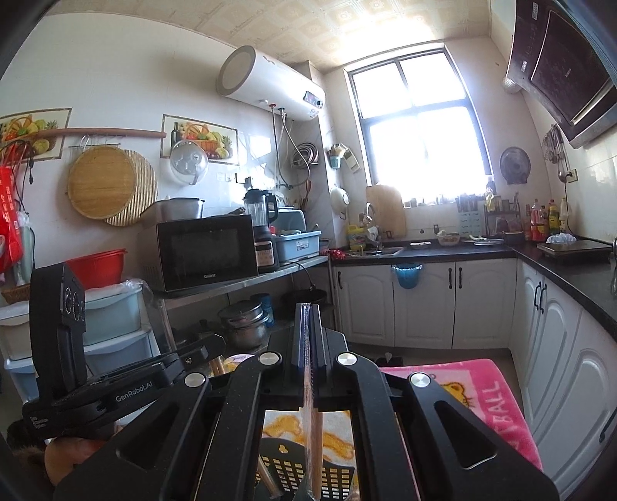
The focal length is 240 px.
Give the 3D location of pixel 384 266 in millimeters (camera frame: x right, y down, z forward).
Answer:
(494, 82, 1449)

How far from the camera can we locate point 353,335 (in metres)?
1.66

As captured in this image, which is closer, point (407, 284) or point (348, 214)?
point (407, 284)

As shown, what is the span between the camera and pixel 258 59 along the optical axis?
1101 mm

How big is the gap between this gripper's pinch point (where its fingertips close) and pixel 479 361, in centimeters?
62.5

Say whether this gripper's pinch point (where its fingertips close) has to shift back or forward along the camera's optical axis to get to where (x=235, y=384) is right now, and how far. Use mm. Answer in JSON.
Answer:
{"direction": "back", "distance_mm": 63}

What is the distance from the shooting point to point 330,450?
12.45 inches

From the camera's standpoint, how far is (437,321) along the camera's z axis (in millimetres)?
1286

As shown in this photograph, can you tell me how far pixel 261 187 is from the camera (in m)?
1.68

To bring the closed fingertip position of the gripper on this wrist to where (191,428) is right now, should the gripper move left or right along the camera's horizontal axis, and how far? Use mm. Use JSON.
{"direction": "left", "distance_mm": 33}

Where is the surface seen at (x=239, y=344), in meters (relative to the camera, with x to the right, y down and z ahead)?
(-0.319, 0.434, 1.045)

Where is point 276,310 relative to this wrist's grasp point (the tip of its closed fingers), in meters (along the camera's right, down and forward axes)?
(-0.199, 0.343, 1.412)

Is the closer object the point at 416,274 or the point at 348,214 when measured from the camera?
the point at 416,274

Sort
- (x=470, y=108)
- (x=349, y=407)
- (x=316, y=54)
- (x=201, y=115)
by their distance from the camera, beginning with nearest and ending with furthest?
(x=349, y=407), (x=201, y=115), (x=470, y=108), (x=316, y=54)

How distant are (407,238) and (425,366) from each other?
150.5 cm

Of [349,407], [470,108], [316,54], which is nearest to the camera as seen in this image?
[349,407]

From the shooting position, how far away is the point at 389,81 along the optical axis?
5.961ft

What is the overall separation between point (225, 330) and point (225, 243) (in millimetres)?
454

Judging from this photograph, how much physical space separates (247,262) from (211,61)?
5.236ft

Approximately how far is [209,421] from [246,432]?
23 millimetres

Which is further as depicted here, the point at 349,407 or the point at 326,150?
the point at 326,150

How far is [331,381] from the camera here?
0.07 m

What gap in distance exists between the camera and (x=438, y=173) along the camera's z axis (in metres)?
1.71

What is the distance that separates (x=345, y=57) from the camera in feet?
5.86

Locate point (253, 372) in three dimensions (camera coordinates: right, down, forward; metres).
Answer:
(-0.018, 0.041, 0.073)

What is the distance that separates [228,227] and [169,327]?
44.7 centimetres

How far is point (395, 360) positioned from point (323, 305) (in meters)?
0.64
